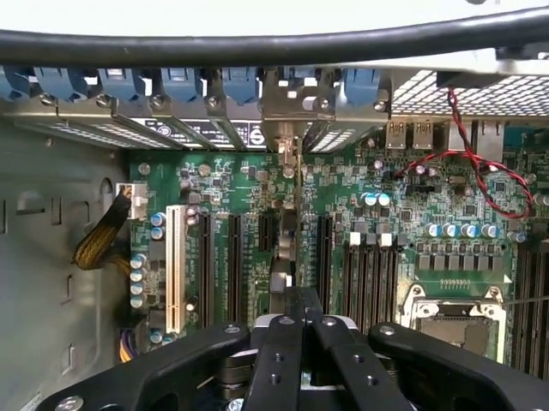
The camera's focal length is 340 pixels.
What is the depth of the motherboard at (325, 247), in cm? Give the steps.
Physical size ≈ 27.5 cm
Endpoints: (131, 249), (522, 245)
Apparent size = √((522 − 131)² + (249 − 245)²) = 391 px
Depth = focal length × physical size / apparent size = 340 × 27.5 / 391 = 23.9 cm
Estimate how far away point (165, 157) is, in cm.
23.4
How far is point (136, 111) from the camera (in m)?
0.125
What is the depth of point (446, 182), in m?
0.235
